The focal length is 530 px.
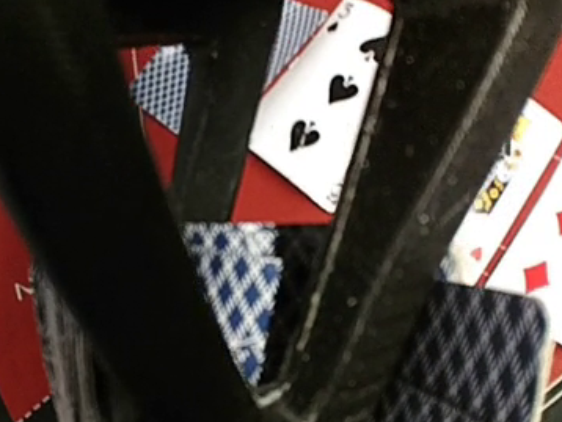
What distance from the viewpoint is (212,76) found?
0.094 metres

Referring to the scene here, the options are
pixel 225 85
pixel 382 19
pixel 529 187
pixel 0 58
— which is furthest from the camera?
pixel 382 19

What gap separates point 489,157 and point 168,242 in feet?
0.103

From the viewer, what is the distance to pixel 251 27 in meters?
0.096

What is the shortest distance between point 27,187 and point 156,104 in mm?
219

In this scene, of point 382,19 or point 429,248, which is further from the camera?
point 382,19

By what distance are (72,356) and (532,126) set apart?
0.670 ft

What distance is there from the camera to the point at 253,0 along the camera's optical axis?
0.096 metres

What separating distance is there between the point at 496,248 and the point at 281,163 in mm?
94

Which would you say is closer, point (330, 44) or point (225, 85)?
point (225, 85)

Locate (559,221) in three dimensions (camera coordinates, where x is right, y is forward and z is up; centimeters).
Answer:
(11.0, 18.9, -0.4)

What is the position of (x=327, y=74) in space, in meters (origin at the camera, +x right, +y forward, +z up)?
(0.020, 0.219, 0.058)

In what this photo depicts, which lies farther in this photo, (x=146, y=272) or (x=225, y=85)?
(x=225, y=85)

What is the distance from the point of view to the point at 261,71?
0.325 feet

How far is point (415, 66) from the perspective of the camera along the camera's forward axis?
0.050 metres

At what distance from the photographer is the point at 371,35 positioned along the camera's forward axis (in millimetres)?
218

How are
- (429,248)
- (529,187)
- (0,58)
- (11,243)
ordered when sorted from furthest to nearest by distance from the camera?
1. (11,243)
2. (529,187)
3. (429,248)
4. (0,58)

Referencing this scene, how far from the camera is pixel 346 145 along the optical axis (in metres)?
0.213

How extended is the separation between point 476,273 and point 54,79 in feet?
0.631

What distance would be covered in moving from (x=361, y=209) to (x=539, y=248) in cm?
16.7

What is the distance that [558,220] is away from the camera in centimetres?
19.0

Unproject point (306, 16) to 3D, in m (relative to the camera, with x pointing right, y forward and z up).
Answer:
(0.012, 0.233, 0.090)

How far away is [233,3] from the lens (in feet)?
0.308
